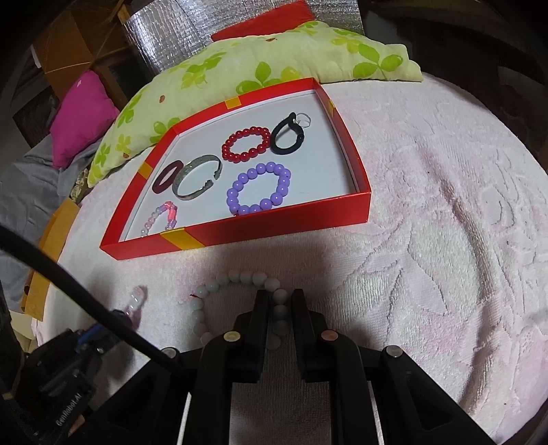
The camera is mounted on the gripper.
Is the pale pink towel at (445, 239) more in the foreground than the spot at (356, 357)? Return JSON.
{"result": false}
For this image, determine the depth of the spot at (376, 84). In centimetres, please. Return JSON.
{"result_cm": 27.1}
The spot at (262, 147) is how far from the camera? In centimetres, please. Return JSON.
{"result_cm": 19.9}
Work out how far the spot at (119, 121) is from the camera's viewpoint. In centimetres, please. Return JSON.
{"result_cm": 36.5}
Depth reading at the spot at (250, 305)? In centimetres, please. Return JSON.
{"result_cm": 12.9}
